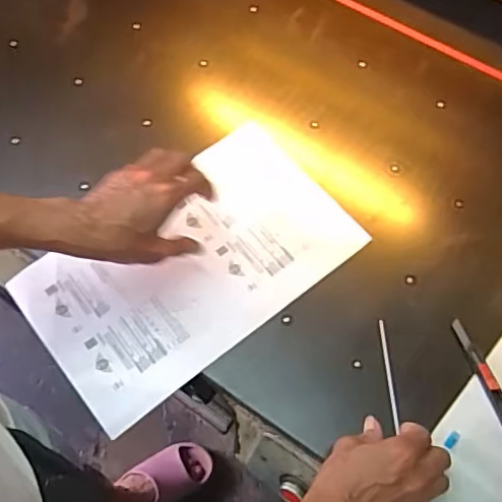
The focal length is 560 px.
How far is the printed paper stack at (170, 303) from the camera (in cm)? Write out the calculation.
Opposite edges: (57, 363), (305, 172)
Physical span: about 35.1 cm
Span in pixels = sqrt((305 - 57)^2 + (363 - 172)^2) = 313 px
Distance = focal length * physical span / span in pixels = 560 * 35.1 / 313 = 62.8 cm
